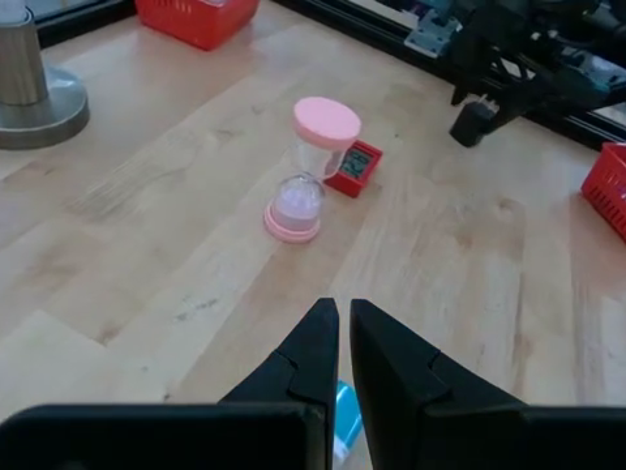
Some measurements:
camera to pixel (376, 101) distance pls around 50.0 centimeters
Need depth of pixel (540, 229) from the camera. around 41.7 centimeters
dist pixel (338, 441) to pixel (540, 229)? around 31.8 centimeters
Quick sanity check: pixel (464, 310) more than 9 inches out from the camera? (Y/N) Y
